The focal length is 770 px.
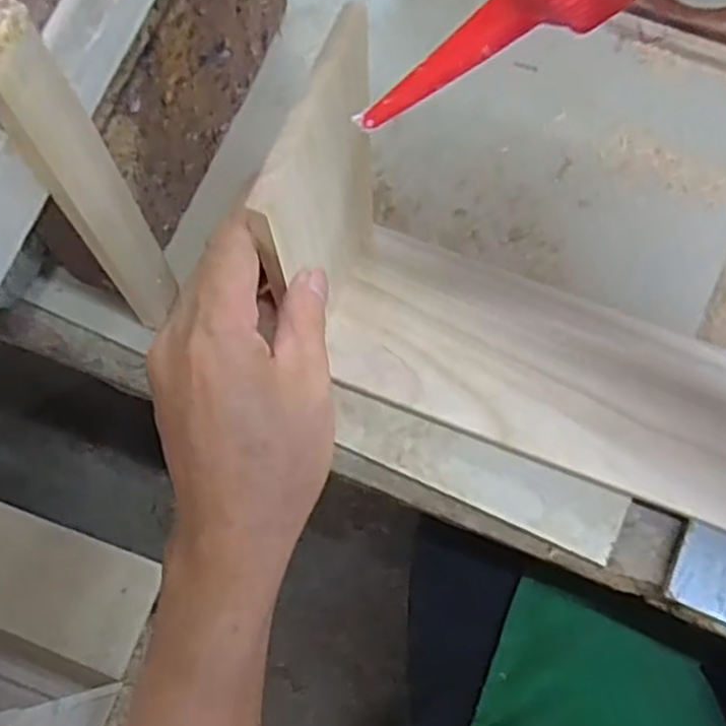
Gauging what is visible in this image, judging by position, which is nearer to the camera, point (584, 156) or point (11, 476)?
point (584, 156)

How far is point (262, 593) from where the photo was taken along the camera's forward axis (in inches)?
10.88

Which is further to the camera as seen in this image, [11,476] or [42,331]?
[11,476]

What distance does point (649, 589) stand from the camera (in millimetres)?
381

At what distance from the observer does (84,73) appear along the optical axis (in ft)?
0.933

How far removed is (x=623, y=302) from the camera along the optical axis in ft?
1.350

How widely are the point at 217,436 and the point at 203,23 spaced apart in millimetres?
230

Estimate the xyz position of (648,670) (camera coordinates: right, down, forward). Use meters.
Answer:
(0.175, 0.189, 0.460)

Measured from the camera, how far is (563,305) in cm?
40.9

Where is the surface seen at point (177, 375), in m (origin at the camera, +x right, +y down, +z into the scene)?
(-0.064, 0.004, 0.264)

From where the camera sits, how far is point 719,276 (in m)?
0.427

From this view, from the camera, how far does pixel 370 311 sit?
0.401 m

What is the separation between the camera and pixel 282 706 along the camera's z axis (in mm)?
959

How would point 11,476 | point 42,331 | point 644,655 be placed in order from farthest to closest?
1. point 11,476
2. point 644,655
3. point 42,331

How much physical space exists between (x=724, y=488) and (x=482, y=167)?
0.705 feet

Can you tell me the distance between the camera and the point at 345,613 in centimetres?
100.6

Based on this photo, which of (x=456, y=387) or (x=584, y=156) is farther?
(x=584, y=156)

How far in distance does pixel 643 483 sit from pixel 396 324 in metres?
0.147

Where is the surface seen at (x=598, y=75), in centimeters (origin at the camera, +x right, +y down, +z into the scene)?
(13.7, -16.7, 46.1)

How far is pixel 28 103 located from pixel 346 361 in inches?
7.62

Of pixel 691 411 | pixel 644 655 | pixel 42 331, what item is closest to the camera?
pixel 691 411

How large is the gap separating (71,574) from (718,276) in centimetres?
51.5

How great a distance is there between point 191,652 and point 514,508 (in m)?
0.180
